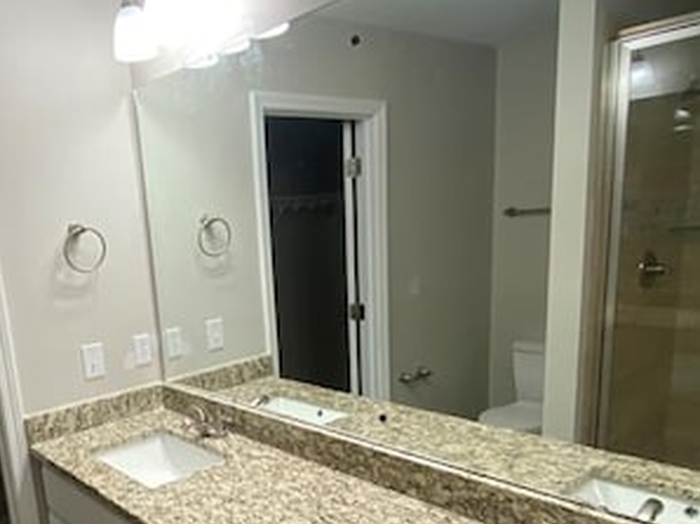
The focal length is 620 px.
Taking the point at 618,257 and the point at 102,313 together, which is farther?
the point at 102,313

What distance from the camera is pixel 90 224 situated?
2026mm

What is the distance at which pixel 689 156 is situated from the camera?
130 centimetres

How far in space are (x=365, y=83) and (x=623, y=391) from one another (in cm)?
97

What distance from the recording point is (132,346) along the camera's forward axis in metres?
2.15

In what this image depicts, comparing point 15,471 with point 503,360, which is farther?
point 15,471

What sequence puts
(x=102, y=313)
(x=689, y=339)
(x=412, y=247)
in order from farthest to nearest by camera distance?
1. (x=102, y=313)
2. (x=412, y=247)
3. (x=689, y=339)

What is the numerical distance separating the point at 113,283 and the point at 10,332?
40 centimetres

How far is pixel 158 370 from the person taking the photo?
223 centimetres

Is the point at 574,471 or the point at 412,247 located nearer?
the point at 574,471

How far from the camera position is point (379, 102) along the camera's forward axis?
173cm

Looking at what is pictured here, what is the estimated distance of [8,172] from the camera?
1817mm

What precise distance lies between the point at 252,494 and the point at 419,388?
0.52 metres

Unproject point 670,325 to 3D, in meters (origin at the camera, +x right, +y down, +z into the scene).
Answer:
(0.57, 0.14, 1.29)

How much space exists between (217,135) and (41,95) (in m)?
0.57

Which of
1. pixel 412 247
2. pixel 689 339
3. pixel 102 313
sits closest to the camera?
pixel 689 339

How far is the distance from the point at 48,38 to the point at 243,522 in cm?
160

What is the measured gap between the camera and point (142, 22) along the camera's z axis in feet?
6.18

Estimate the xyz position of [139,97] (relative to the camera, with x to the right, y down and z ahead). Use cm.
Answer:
(-74, -55, 215)

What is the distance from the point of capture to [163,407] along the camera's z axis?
2217 millimetres

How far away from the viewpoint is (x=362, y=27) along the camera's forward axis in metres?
1.67

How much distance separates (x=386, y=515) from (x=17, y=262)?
1360 millimetres

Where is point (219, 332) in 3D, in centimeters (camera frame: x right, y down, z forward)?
(-48, 26, 217)
